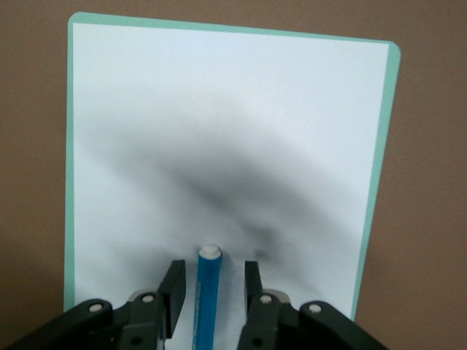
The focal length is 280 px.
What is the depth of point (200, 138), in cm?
19.6
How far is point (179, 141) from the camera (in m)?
0.20
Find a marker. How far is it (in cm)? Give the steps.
Pixel: (208, 292)
Edge pixels: (196, 296), (217, 298)
Size in the image = √((217 - 196)² + (298 - 296)²) = 21 px
Physical size ≈ 1.5 cm
Depth = focal length · physical size / size in the image = 280 · 1.5 / 21 = 20.0 cm
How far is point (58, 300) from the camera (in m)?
0.22
